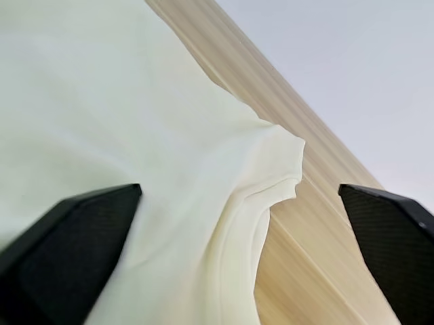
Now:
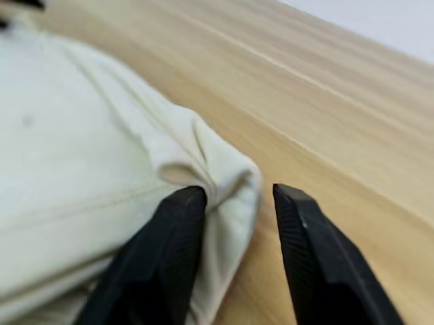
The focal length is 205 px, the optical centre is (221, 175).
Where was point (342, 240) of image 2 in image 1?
on the gripper
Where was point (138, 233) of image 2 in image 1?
on the gripper
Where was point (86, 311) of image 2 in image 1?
on the gripper
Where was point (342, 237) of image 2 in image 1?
on the gripper
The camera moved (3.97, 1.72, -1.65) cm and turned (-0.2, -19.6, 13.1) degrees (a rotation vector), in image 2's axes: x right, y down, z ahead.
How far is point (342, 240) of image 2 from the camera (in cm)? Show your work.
Match in image 1: it moves with the camera, so can't triangulate
Estimated depth ≈ 6.1 cm
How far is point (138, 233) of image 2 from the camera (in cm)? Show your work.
Match in image 1: it moves with the camera, so can't triangulate
Estimated depth ≈ 6.3 cm
